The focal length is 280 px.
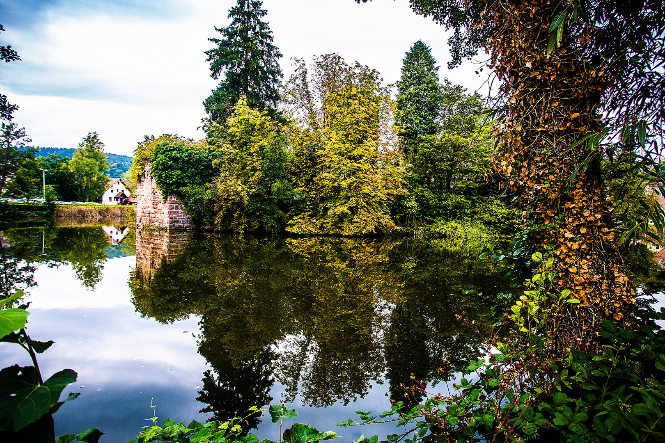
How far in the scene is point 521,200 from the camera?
2.07m

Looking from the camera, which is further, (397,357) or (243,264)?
(243,264)

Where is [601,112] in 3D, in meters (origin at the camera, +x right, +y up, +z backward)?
(1.74, 0.70, -1.84)

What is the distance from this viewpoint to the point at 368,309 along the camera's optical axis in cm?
425

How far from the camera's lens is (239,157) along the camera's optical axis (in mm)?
14211

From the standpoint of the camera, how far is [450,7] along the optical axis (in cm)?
467

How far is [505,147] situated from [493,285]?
418 centimetres

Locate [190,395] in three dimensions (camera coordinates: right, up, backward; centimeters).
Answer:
(-120, -148, -241)

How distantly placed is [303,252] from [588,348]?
7.81 meters

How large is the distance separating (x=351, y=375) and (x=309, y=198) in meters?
12.5

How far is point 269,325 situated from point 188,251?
249 inches

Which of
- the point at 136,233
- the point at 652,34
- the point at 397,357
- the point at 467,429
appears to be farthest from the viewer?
the point at 136,233

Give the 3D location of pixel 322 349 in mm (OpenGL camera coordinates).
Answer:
(-106, -1408, -3131)

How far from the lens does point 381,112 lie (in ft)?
47.8

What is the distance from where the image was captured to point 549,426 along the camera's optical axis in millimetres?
1201

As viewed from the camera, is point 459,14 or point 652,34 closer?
point 652,34

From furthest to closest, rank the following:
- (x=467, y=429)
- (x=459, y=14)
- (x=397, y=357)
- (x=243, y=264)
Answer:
(x=243, y=264) → (x=459, y=14) → (x=397, y=357) → (x=467, y=429)

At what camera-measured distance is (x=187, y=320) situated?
3.86m

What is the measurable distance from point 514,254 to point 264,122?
14.0 m

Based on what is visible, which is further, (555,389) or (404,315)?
(404,315)

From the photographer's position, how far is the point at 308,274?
614 centimetres

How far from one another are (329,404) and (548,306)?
5.89 ft

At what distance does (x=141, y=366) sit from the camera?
9.40ft
